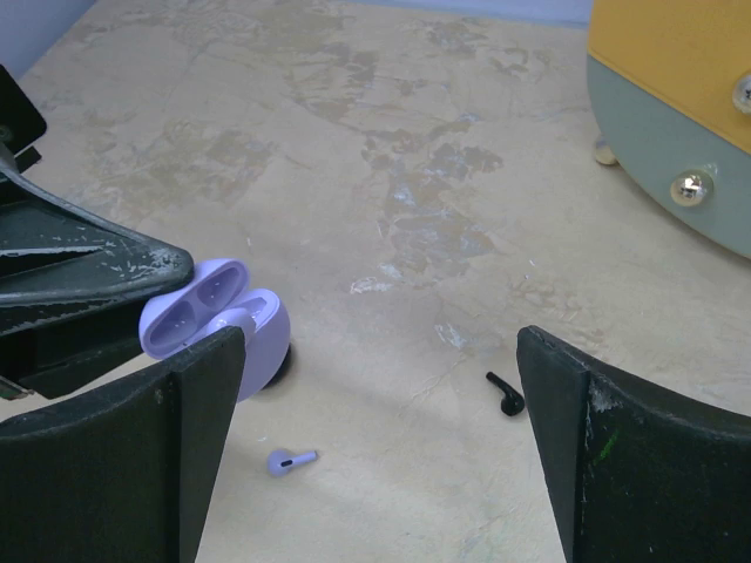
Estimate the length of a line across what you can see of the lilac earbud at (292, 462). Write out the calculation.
Physical size: about 2.6 cm
Edges: (268, 462), (308, 462)
Size in pixels = 308 - 268 = 40 px
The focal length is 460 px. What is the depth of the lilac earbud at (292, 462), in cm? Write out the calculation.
Depth = focal length * physical size / size in pixels = 460 * 2.6 / 40 = 29.9 cm
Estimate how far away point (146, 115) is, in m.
0.497
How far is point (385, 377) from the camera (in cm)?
32.6
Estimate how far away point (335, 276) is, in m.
0.369
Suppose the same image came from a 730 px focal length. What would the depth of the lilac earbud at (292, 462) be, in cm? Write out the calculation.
Depth = focal length * physical size / size in pixels = 730 * 2.6 / 40 = 47.5 cm
